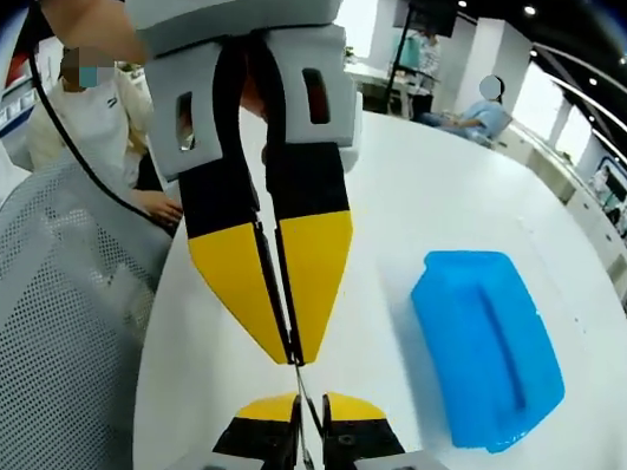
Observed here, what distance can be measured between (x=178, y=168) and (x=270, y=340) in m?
0.061

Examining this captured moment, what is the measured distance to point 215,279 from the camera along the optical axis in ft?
0.225

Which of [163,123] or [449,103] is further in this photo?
[449,103]

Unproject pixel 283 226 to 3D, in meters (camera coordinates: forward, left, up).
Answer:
(0.069, 0.008, 0.003)

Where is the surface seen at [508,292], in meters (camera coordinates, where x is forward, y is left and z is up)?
(0.199, -0.205, -0.051)

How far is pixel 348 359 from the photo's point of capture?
0.174m

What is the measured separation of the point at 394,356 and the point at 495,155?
86.4 cm

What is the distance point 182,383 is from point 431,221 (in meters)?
0.336

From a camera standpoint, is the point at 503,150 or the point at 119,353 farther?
the point at 503,150

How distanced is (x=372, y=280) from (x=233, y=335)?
13.6 centimetres

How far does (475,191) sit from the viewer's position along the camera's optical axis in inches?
16.33

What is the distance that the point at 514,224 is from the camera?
0.364 meters

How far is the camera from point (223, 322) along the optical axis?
18.3cm

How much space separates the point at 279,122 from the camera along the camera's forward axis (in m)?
0.070

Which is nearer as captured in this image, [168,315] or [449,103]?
[168,315]

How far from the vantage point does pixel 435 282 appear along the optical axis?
7.14 inches

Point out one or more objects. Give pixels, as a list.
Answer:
- tweezers (304,437)

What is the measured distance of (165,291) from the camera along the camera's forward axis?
19.5 cm
